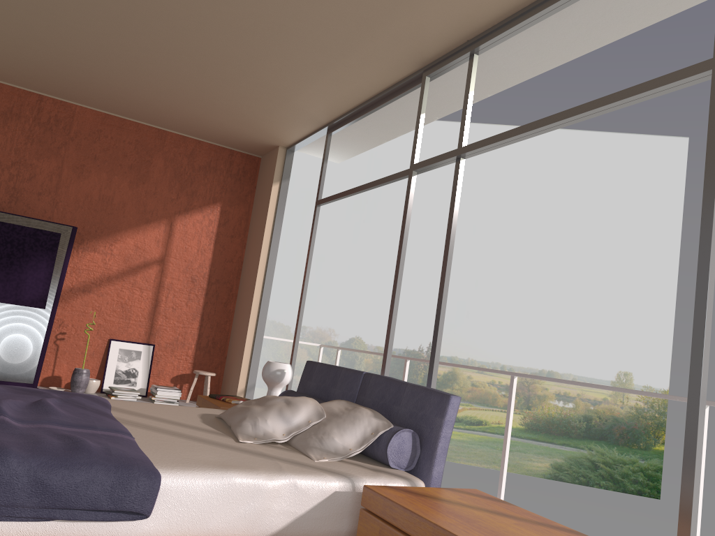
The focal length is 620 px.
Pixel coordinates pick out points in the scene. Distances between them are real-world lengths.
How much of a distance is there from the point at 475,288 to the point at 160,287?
17.5 m

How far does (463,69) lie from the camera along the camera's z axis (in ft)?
14.5

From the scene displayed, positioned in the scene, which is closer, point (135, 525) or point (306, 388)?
point (135, 525)

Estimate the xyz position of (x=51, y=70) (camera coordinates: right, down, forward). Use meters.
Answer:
(-2.77, -1.79, 5.60)

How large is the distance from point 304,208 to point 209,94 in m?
19.1

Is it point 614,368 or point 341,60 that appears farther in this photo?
point 614,368

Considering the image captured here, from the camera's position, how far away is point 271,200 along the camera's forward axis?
673cm

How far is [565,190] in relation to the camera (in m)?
22.9

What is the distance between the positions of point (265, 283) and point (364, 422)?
3849 millimetres

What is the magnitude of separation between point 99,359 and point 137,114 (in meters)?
2.58

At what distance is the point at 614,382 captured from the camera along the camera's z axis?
2150 cm

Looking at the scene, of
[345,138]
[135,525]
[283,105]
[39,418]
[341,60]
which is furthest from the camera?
[345,138]

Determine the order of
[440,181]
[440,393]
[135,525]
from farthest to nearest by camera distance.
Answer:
1. [440,181]
2. [440,393]
3. [135,525]

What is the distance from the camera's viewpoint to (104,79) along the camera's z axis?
5642 millimetres

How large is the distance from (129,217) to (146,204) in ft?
0.73

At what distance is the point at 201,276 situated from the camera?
22.7 ft

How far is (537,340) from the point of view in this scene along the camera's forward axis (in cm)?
2219

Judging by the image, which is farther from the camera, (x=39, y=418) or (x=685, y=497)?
(x=39, y=418)

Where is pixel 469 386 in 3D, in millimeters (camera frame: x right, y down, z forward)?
(4053, 4280, 22393)

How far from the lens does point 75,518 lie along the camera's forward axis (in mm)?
1979

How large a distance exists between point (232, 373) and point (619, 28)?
4.94 m

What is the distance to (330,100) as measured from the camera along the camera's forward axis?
17.5 feet

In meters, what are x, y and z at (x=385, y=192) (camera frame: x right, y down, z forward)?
(1.10, -2.93, 24.16)
